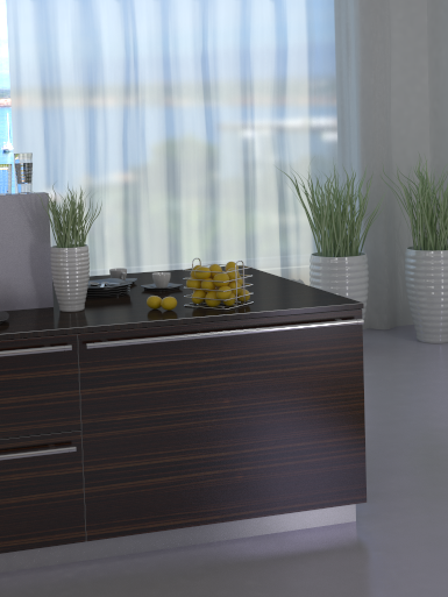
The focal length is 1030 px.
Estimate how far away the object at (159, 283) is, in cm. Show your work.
Edge pixels: (141, 285), (183, 284)
True span ≈ 18.0 cm
Apparent span = √((183 − 141)² + (285 − 284)²) = 42 px
Distance = focal length × true span / apparent span = 1030 × 18.0 / 42 = 441.4 cm
